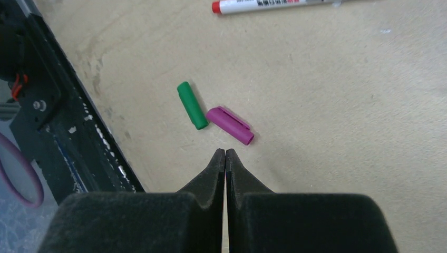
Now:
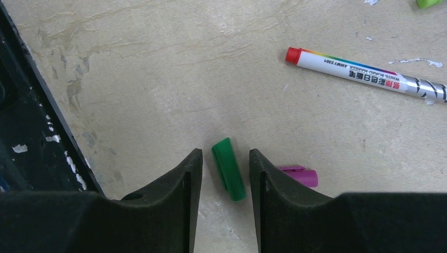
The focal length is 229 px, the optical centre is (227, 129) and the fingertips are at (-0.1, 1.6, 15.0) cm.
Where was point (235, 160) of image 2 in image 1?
[195, 99]
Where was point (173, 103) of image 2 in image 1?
[152, 70]
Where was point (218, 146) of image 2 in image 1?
[180, 90]
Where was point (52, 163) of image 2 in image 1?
[90, 135]
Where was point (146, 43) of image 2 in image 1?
[131, 36]
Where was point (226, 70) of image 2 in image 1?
[180, 36]
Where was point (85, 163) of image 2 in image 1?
[107, 130]
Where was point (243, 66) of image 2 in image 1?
[190, 29]
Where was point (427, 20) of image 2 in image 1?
out of view
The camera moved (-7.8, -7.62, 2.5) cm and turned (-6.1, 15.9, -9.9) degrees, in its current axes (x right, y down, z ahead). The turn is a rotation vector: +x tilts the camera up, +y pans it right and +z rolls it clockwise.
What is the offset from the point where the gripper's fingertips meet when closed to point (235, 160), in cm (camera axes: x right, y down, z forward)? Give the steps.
Match in image 1: (195, 99)
Lens distortion: small
Without the rotation = (195, 99) rotated by (6.1, -15.9, 9.9) degrees = (133, 59)
Disparity in x = 133 − 235 = -102 px
Pixels from centre = 133 − 227 = -94 px
Depth = (focal length × move right − pixels from centre × move ahead) / disparity = (229 × (-7.8) − (-94) × 2.5) / (-102) = (-1786.2 − (-235)) / (-102) = -1551.2 / (-102) = 15.2 cm
Right of the camera = (x − centre x) × depth / focal length = (235 − 227) × 15.2 / 229 = 0.5 cm
Down from the camera = (y − centre y) × depth / focal length = (160 − 129) × 15.2 / 229 = 2.1 cm
From the fingertips = (right, down, depth) − fingertips = (0.5, 2.1, 15.2) − (-0.1, 1.6, 15.0) = (0.6, 0.5, 0.2) cm
Between the fingers? yes
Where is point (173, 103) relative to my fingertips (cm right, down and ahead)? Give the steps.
Match in image 1: (152, 70)
Lens distortion: small
Without the rotation = (152, 70) rotated by (6.1, -15.9, 9.9) degrees = (84, 12)
Disparity in y = 12 − 103 = -91 px
Pixels from centre = 12 − 129 = -117 px
Depth = (focal length × move down − pixels from centre × move ahead) / disparity = (229 × (-7.62) − (-117) × 2.5) / (-91) = (-1744.98 − (-292.5)) / (-91) = -1452.48 / (-91) = 16.0 cm
Right of the camera = (x − centre x) × depth / focal length = (173 − 227) × 16.0 / 229 = -3.8 cm
Down from the camera = (y − centre y) × depth / focal length = (103 − 129) × 16.0 / 229 = -1.8 cm
From the fingertips = (right, down, depth) − fingertips = (-3.8, -1.8, 16.0) − (-0.1, 1.6, 15.0) = (-3.7, -3.4, 1.0) cm
Between the fingers? no
